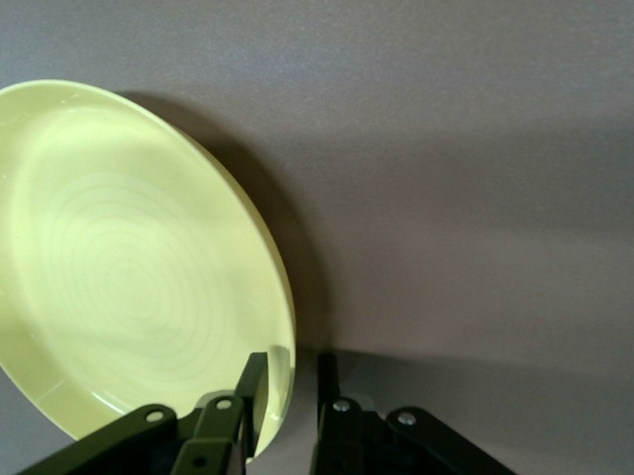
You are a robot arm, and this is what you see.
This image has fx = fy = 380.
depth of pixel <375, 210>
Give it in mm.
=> 129 mm
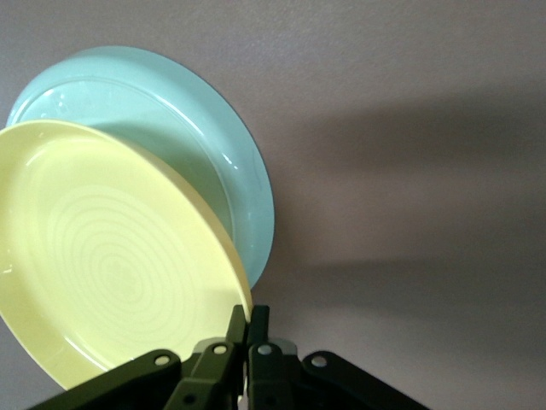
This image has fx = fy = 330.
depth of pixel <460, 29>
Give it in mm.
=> 133 mm
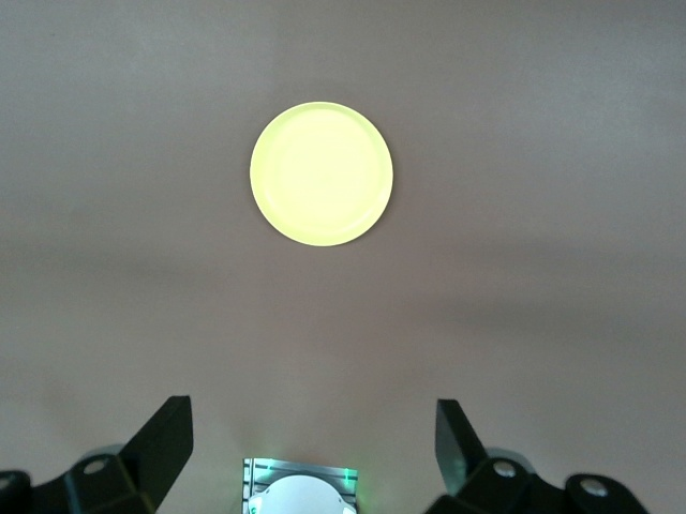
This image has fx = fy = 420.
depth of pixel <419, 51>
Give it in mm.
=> 503 mm
